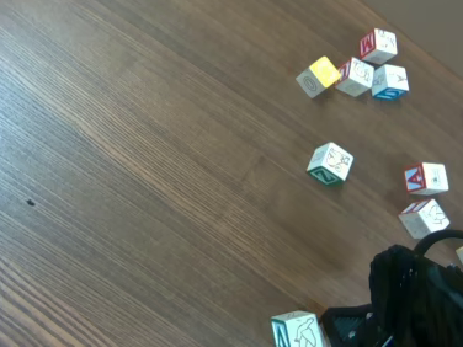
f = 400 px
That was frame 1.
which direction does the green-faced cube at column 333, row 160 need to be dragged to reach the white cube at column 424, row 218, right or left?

Right

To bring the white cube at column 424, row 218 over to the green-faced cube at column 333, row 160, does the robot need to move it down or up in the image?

Up

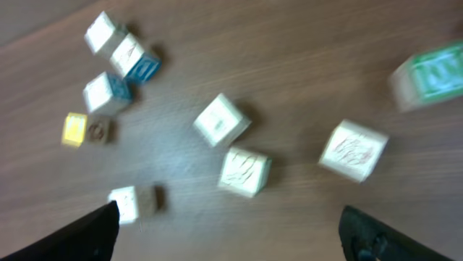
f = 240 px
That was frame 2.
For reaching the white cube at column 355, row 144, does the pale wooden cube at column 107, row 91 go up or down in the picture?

Down

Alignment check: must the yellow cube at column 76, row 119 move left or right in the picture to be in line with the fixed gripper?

Right

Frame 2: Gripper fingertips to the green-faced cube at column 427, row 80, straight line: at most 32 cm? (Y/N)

Y

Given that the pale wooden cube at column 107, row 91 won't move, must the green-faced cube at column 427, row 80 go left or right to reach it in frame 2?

Left

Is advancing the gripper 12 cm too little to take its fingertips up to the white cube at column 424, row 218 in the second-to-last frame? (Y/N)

Y

